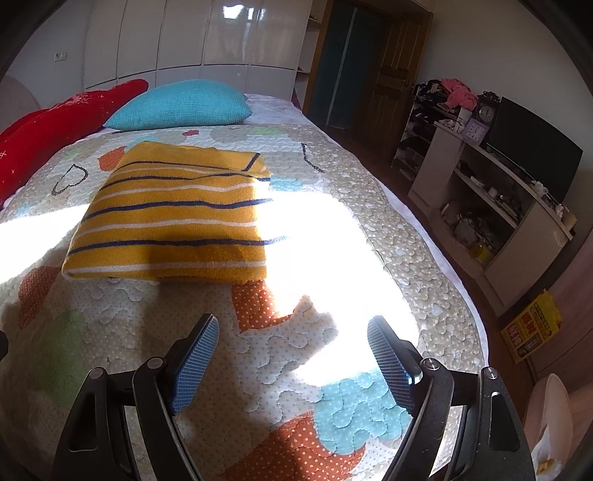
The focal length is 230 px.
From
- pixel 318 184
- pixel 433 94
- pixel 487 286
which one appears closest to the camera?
pixel 318 184

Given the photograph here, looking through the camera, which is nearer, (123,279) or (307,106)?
(123,279)

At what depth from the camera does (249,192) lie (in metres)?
0.214

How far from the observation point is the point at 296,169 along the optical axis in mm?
382

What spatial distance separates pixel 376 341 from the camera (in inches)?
3.90

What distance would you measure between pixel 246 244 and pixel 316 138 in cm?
44.9

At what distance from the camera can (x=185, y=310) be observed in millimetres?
174

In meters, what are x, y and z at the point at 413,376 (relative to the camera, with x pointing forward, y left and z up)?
(0.065, -0.043, -0.044)

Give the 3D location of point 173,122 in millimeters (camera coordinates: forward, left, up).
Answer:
(486, 328, 366)

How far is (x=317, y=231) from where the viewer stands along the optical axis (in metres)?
0.275

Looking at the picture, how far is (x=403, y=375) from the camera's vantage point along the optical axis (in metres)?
0.069

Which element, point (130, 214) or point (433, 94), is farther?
point (433, 94)

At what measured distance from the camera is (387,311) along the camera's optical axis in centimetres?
20.8

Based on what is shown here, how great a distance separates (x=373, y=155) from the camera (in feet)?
7.453

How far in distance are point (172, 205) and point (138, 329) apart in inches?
4.45

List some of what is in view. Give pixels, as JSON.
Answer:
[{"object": "dark screen", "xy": [533, 151]}]

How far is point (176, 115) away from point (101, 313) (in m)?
0.551
